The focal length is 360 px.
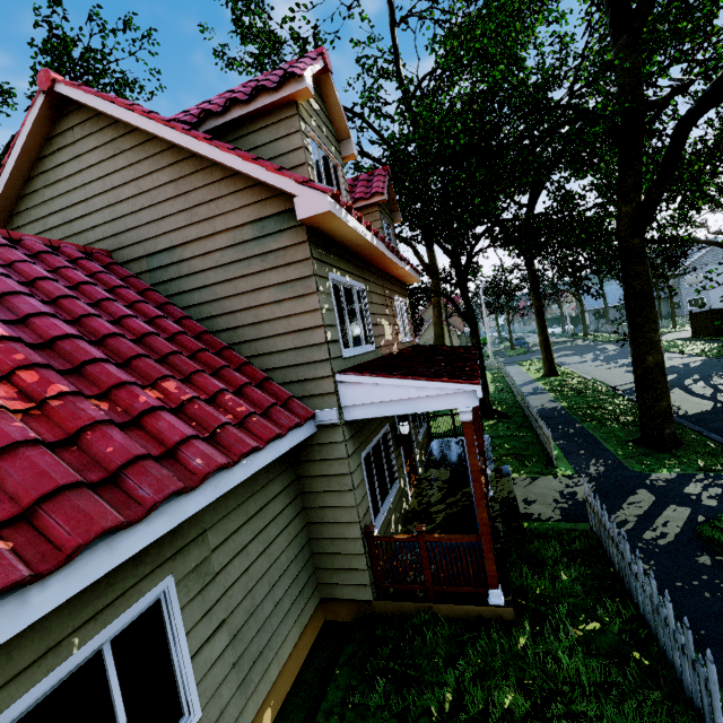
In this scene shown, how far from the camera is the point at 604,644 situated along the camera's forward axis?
462cm

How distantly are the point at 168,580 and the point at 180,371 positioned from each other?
7.35 ft

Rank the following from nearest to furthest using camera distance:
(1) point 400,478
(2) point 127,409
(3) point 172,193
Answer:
(2) point 127,409 → (3) point 172,193 → (1) point 400,478

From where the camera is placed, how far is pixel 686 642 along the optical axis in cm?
361

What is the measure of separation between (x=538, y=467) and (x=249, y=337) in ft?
29.2

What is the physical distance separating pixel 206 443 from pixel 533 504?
759 cm

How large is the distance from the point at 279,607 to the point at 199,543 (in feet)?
6.04

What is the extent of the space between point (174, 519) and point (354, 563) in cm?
351

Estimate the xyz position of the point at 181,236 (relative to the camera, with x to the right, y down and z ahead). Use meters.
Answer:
(-2.93, -2.03, 5.89)

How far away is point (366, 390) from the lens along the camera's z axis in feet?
17.3

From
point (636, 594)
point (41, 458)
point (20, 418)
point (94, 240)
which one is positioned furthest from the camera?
point (94, 240)

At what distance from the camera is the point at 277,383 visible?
565 centimetres

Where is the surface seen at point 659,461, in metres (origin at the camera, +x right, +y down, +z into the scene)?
(7.82, 2.63, 9.50)

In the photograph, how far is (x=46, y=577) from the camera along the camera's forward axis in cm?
205

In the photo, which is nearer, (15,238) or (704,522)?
(15,238)

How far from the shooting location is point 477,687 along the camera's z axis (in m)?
4.30

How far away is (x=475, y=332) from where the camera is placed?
53.6ft

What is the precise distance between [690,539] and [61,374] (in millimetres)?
9530

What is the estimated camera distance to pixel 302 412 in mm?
5160

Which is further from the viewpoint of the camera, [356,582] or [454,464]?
[454,464]

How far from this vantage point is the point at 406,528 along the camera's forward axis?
7.42 m

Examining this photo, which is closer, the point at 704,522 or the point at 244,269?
the point at 244,269

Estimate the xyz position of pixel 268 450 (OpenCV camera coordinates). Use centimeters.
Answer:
(-109, 104, 423)
